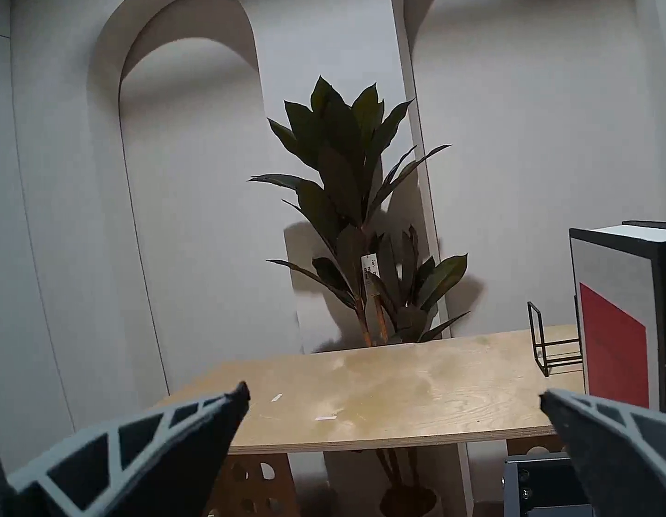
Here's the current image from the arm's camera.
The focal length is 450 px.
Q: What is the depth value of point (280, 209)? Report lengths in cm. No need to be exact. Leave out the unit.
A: 180
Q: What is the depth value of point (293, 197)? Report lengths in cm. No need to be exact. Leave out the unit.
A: 170
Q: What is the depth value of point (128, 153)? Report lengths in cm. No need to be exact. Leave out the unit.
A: 205
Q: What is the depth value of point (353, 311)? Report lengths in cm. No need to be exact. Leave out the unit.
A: 156
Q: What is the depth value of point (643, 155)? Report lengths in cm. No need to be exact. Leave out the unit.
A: 135
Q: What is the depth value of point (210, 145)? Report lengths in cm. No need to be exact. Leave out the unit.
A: 189
